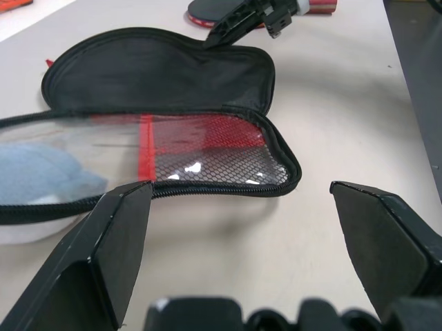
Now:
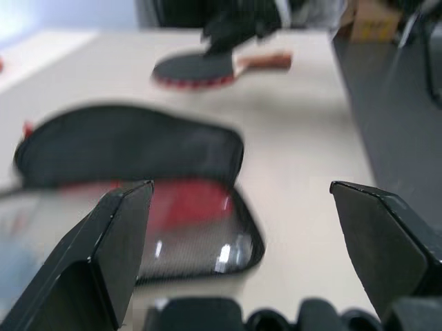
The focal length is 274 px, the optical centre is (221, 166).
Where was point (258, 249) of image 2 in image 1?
[294, 174]
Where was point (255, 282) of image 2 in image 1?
[288, 205]
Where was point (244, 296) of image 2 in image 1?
[277, 216]
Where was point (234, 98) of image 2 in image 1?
[269, 37]
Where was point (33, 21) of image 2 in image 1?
out of view
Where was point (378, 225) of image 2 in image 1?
on the gripper
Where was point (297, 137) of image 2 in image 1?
[335, 78]
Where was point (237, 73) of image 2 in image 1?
hidden
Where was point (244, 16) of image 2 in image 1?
out of view
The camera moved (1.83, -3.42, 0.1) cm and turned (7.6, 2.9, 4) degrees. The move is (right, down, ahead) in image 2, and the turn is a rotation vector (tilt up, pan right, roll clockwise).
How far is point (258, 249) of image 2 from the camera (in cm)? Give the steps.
Match in image 1: (294, 174)
Lens distortion: small
With the camera's turn undone = (294, 174) rotated by (-7.6, -2.9, -4) degrees = (282, 206)
Shift in y = 206 - 249 = -43 px
Pixels from centre = 206 - 166 = 40 px
Depth = (focal length * move down - pixels from centre * move ahead) / shift = (274 * (-3.42) - 40 * 0.1) / (-43) = (-937.08 - 4) / (-43) = -941.08 / (-43) = 21.9 cm
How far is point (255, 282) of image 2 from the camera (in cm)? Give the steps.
Match in image 1: (288, 205)
Lens distortion: small
With the camera's turn undone = (288, 205) rotated by (-7.6, -2.9, -4) degrees = (279, 238)
Shift in y = 238 - 282 = -44 px
Pixels from centre = 238 - 166 = 72 px
Depth = (focal length * move down - pixels from centre * move ahead) / shift = (274 * (-3.42) - 72 * 0.1) / (-44) = (-937.08 - 7.2) / (-44) = -944.28 / (-44) = 21.5 cm
